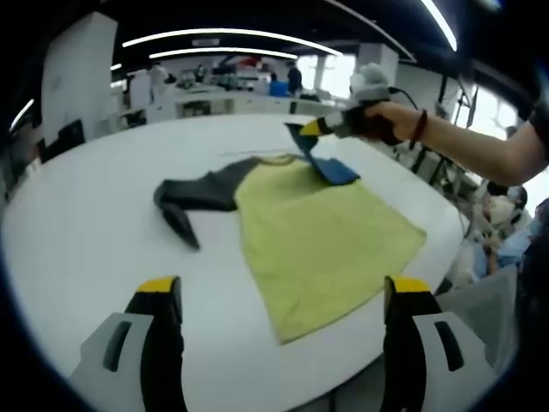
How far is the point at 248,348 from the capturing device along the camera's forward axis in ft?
0.49

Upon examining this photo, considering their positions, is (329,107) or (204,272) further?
(329,107)

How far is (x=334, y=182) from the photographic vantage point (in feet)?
1.47

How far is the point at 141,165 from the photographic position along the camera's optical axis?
1.387 ft

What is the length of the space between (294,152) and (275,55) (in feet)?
19.45

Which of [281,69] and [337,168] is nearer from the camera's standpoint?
[337,168]

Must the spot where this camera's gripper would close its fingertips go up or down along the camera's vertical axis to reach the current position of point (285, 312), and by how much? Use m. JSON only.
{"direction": "down", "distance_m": 0.079}

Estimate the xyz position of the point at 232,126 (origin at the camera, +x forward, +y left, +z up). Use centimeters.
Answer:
(76.6, 22.6, 35.5)

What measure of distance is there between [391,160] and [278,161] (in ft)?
1.90

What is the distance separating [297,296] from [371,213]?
10.26 inches

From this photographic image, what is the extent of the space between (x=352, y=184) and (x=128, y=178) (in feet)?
2.00

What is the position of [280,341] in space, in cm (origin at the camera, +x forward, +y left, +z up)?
(16.2, 0.1, -15.2)

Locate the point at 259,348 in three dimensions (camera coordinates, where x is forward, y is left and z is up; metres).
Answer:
(0.152, 0.024, -0.157)

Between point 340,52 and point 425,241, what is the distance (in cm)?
572.7

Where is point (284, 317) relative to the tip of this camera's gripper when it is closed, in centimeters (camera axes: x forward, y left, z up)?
(6.3, -0.6, -8.3)

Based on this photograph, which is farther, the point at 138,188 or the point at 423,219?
the point at 423,219

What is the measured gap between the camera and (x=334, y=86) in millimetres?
4304

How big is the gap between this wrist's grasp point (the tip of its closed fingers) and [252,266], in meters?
0.13

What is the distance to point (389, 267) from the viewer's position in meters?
0.26

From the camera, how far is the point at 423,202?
1.492 feet

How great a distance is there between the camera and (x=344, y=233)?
311 mm

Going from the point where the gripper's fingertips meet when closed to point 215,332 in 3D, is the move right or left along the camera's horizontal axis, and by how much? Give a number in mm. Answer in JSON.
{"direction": "left", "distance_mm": 71}

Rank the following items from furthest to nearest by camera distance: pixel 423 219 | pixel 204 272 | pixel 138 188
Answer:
pixel 423 219 > pixel 138 188 > pixel 204 272

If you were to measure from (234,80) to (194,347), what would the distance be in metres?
5.66

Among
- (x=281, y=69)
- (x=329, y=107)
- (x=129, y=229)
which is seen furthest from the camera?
(x=281, y=69)

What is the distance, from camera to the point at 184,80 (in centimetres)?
392.6

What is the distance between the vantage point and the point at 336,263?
10.24 inches
